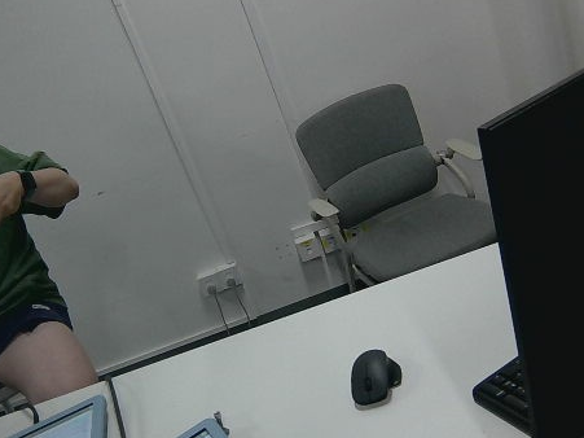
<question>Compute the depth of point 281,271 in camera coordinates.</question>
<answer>2.50 m.</answer>
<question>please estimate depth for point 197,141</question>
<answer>2.28 m.</answer>
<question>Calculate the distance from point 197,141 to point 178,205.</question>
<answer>0.27 m.</answer>
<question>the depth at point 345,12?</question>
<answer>2.18 m.</answer>
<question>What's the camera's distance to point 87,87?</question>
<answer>2.17 m.</answer>
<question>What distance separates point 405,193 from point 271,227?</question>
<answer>0.56 m.</answer>
